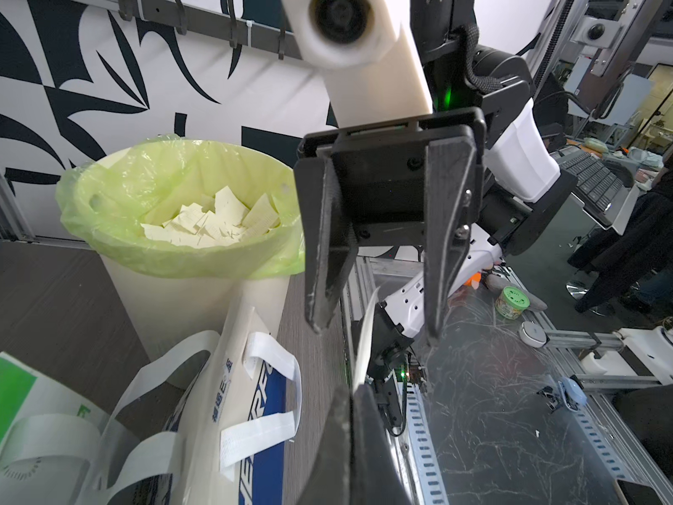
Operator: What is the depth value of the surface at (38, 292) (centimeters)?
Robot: 55.0 centimeters
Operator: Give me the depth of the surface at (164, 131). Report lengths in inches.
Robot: 22.3 inches
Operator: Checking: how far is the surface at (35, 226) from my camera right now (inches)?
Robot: 26.3 inches
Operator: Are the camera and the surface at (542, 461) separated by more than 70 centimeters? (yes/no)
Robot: No
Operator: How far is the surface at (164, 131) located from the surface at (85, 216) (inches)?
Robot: 14.0 inches
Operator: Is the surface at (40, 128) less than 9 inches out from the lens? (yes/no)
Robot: No
